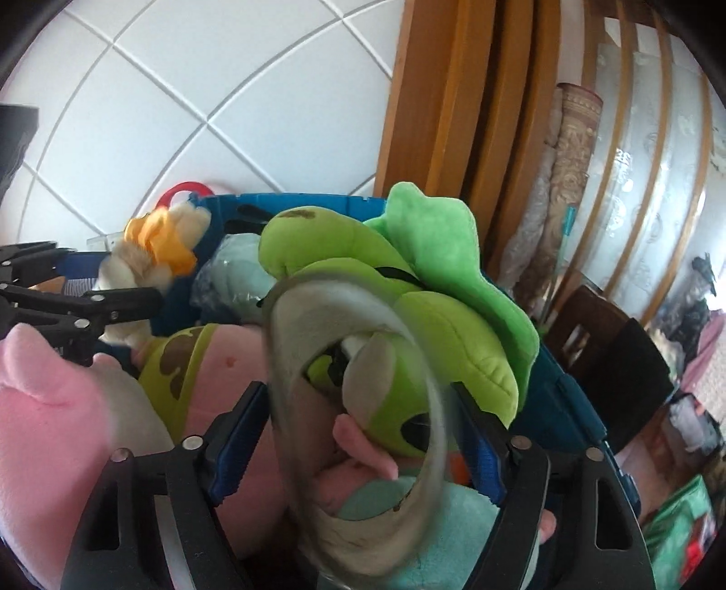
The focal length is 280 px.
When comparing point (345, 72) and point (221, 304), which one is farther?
point (345, 72)

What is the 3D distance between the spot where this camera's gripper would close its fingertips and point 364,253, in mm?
90

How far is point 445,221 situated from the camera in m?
0.17

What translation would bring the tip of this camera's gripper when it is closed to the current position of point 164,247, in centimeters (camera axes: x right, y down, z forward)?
(-12.7, -7.6, 1.8)

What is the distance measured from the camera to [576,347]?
2.077ft

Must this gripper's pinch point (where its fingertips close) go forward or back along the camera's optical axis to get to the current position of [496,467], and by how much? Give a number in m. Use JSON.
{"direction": "back", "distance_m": 0.067}

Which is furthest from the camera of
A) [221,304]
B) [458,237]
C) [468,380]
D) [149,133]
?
[149,133]

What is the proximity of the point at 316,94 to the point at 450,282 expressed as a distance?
642mm

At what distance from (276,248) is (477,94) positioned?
664 mm

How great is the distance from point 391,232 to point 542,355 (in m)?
0.17

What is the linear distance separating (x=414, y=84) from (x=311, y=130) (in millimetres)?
276

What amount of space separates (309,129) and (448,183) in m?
0.37

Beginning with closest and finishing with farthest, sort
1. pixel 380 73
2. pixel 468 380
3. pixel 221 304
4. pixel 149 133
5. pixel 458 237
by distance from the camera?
pixel 468 380 → pixel 458 237 → pixel 221 304 → pixel 149 133 → pixel 380 73

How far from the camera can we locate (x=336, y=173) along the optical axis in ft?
2.25

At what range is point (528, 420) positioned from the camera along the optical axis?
187 millimetres

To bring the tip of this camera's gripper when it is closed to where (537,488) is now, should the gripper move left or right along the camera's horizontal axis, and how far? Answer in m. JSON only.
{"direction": "right", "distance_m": 0.044}

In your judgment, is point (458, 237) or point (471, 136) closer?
point (458, 237)

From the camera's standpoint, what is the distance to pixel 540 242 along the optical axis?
852 millimetres

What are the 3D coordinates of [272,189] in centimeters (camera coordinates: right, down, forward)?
(-22.2, -31.1, 66.1)

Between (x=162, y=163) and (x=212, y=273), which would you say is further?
(x=162, y=163)

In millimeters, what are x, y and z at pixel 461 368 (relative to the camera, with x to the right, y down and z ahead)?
(50, 29, 126)

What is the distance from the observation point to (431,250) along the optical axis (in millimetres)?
178

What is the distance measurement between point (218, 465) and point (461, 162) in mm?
740

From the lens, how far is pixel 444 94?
0.50m

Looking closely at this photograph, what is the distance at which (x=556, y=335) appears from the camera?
72.1cm

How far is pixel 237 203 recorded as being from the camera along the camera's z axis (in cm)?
45.3

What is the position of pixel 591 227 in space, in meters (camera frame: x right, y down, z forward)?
(0.993, -0.344, 0.839)
